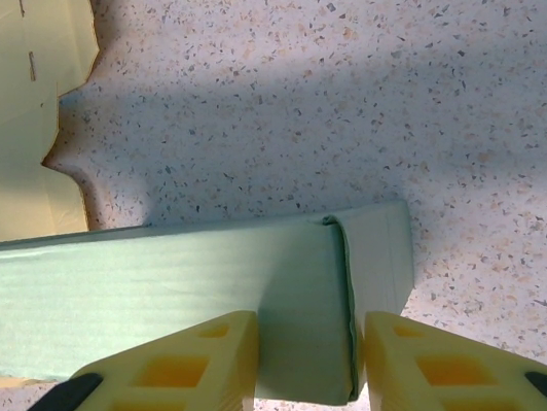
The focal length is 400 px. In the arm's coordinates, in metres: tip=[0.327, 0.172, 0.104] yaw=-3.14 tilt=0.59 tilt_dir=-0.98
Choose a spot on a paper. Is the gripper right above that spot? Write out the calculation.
Paper: at (34, 35)
Going straight down, the gripper lands at: (310, 331)
Gap right in the picture ≈ -0.233 m
Gap up in the picture ≈ 0.138 m
Picture right, in the arm's axes = (cos(yaw), sin(yaw)) = (cos(-3.14), sin(-3.14)) = (-1.000, -0.002)
Picture up, in the arm's axes = (-sin(yaw), cos(yaw)) = (0.002, -1.000)
Move = gap right × picture right + gap up × picture up = -0.233 × (-1.000, -0.002) + 0.138 × (0.002, -1.000) = (0.233, -0.138) m
Goal = tip + move = (0.327, 0.172) + (0.233, -0.138) = (0.560, 0.034) m
Length of the move = √(0.233² + (-0.138)²) = 0.271 m
Lined up (within 0.02 m)? 0.271 ≥ 0.02, so no
